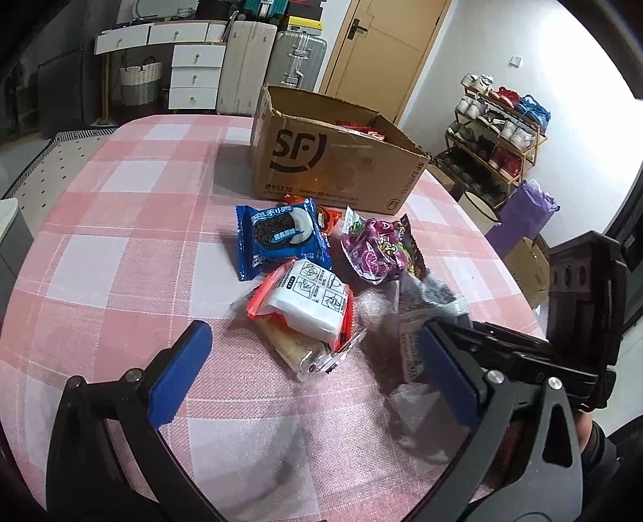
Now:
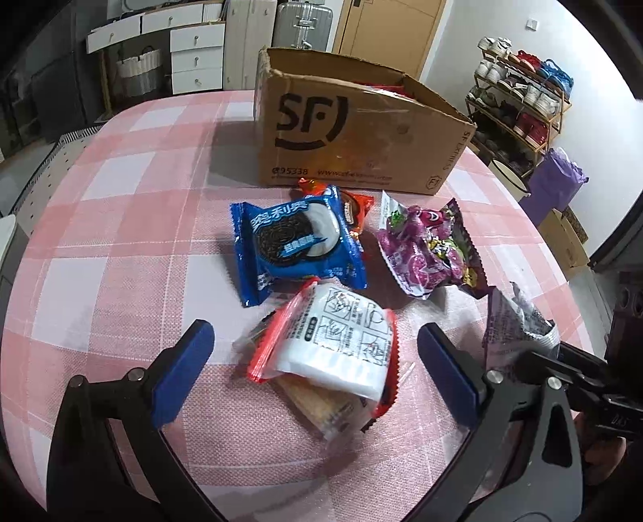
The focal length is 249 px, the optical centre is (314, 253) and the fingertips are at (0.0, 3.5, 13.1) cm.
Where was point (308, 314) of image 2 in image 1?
[289, 274]
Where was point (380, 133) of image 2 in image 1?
[349, 163]
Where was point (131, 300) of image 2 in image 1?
[148, 270]
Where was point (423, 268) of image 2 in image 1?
[374, 260]
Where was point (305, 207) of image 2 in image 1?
[290, 210]
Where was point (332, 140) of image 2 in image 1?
[312, 166]
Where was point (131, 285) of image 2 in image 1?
[148, 260]
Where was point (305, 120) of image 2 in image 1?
[294, 150]
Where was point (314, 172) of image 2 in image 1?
[297, 190]
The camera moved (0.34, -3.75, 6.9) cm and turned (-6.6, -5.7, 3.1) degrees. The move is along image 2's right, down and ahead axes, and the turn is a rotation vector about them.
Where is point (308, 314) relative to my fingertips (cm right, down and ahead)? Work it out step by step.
In image 1: (289, 274)
Lens distortion: small
With the camera's turn undone = (289, 274) rotated by (6.6, 5.7, -3.1) degrees = (314, 246)
Disparity in y = 246 − 314 = -68 px
Pixels from centre = 246 − 253 = -7 px
Depth = (focal length × move down − pixels from centre × move ahead) / disparity = (249 × (-3.75) − (-7) × 6.9) / (-68) = (-933.75 − (-48.3)) / (-68) = -885.45 / (-68) = 13.0 cm
Right of the camera = (x − centre x) × depth / focal length = (308 − 314) × 13.0 / 249 = -0.3 cm
Down from the camera = (y − centre y) × depth / focal length = (314 − 253) × 13.0 / 249 = 3.2 cm
Offset = (right, down, depth) − fingertips = (-0.3, 3.2, 13.0) − (0.0, 3.5, 13.1) = (-0.3, -0.3, -0.1) cm
If I closed now, would that point be between the fingertips? yes
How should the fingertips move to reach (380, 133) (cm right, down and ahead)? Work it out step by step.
In image 1: (349, 163)
Lens distortion: too large to triangulate
Depth by eye ≈ 22.2 cm
Right of the camera ≈ 6.7 cm
Down from the camera ≈ -12.0 cm
Offset = (right, down, depth) − fingertips = (6.7, -12.0, 22.2) − (0.0, 3.5, 13.1) = (6.7, -15.5, 9.1) cm
If I closed now, would that point be between the fingertips? no
